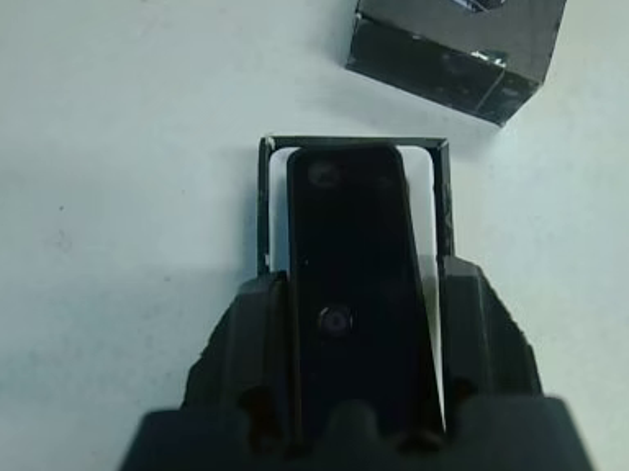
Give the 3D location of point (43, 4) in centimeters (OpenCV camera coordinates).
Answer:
(-8.0, -6.8, 16.1)

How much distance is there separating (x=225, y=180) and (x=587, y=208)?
0.116 metres

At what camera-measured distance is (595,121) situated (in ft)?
0.525

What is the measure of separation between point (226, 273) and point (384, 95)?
7.5cm

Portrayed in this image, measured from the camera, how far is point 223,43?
0.526 feet

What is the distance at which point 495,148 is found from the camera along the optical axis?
157 mm

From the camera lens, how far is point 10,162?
15.1cm

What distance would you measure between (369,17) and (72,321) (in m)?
0.118

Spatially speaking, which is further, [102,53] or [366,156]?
[102,53]

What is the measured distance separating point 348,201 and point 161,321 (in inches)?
2.55

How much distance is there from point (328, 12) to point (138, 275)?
0.101 metres

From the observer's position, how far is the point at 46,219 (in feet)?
0.485

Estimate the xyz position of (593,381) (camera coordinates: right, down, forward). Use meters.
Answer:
(0.089, 0.046, 0.143)

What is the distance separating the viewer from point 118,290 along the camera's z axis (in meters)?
0.144

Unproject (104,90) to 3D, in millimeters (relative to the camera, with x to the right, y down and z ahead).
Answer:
(-61, -42, 156)

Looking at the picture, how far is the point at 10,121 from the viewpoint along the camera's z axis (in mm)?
153

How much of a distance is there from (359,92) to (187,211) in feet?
0.213

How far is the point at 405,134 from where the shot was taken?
15.7 centimetres

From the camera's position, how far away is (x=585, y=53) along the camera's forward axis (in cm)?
16.5

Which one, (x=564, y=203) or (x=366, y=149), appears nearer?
(x=366, y=149)
